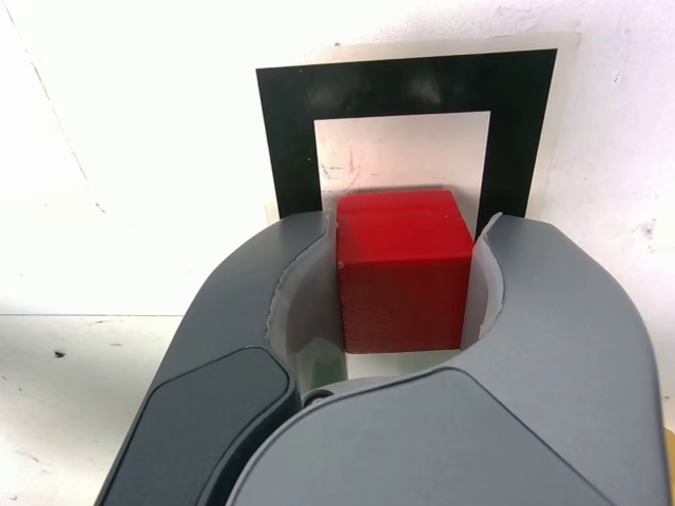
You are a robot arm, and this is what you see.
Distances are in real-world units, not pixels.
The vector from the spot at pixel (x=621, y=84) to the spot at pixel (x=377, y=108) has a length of eight centimetres.
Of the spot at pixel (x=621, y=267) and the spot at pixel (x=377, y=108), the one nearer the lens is the spot at pixel (x=377, y=108).
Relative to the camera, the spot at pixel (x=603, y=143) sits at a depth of fourteen centimetres.
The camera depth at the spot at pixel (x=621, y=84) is thirteen centimetres.
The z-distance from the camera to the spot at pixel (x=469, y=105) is fourteen centimetres.
